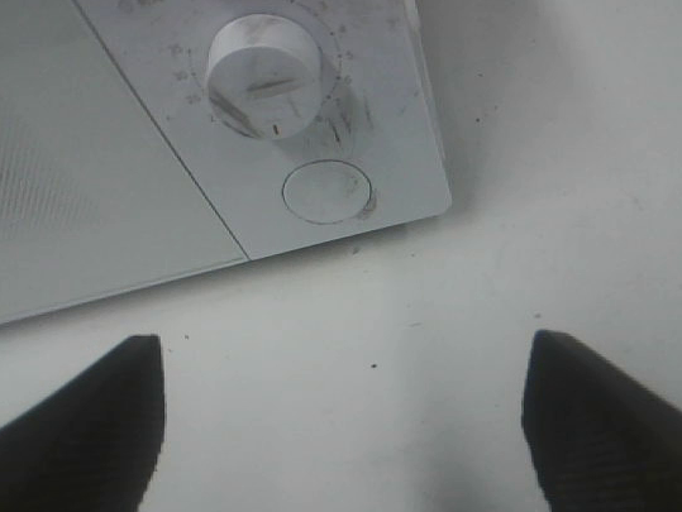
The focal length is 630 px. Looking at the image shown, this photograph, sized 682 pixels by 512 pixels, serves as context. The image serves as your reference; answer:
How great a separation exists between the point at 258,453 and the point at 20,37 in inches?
6.47

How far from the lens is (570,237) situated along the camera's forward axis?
0.844 ft

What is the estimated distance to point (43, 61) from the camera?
0.660 feet

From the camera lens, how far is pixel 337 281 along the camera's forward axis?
28.1 cm

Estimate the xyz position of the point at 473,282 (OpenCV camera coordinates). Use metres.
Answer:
(0.054, 0.011, 0.258)

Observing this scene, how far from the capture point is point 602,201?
26.4 centimetres

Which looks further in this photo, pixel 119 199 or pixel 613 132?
pixel 613 132

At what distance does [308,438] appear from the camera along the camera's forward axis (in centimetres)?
23.9

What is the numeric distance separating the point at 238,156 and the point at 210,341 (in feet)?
0.302

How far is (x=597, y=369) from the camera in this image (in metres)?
0.101

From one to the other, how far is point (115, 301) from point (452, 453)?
184 millimetres

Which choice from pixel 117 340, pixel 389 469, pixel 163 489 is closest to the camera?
pixel 389 469

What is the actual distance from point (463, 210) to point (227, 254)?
0.107m

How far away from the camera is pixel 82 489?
0.088 m

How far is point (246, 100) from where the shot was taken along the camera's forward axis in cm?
19.5

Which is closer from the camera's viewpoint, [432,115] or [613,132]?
[432,115]

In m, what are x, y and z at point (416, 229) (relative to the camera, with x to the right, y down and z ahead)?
(0.034, -0.012, 0.286)

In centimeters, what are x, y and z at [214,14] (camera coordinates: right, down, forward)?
(-3.9, -7.4, 19.0)

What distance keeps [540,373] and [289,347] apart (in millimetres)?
164

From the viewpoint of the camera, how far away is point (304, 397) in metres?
0.250

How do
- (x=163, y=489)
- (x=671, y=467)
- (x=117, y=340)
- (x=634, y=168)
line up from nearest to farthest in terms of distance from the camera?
(x=671, y=467)
(x=163, y=489)
(x=634, y=168)
(x=117, y=340)

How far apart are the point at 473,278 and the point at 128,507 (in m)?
0.180

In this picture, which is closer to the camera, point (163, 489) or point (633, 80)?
point (163, 489)
